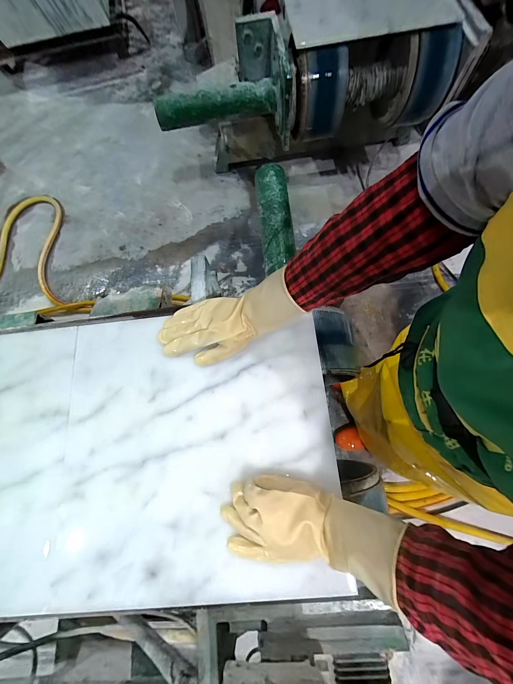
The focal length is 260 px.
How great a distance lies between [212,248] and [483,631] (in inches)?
59.65

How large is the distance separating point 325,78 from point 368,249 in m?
0.89

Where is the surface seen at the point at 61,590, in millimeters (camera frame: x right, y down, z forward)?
(-294, 374, 394)

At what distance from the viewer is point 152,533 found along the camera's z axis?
1.340ft

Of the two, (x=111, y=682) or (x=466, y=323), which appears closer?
(x=466, y=323)

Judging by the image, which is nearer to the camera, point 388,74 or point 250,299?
point 250,299

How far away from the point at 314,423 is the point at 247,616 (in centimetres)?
31.6

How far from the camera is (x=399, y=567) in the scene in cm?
25.7

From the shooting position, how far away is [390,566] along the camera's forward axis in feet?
0.87

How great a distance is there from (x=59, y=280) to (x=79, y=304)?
0.23 metres

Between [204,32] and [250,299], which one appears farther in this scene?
[204,32]

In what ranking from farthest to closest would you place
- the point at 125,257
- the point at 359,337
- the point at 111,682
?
the point at 125,257
the point at 359,337
the point at 111,682

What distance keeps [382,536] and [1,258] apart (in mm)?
2097

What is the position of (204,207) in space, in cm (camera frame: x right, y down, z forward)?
(-30.8, -80.0, 155.6)

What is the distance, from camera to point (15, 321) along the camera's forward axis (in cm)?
53.1

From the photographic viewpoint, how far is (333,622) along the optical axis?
0.39 metres

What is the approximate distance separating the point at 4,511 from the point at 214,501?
1.137ft

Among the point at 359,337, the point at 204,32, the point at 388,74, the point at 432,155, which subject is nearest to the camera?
the point at 432,155

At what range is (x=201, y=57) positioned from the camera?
1.86 m

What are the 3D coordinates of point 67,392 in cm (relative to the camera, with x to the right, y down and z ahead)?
(-34.6, 9.2, 48.0)

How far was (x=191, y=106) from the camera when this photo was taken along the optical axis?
864 millimetres

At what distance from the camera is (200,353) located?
18.55 inches

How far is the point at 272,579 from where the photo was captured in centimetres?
38.0
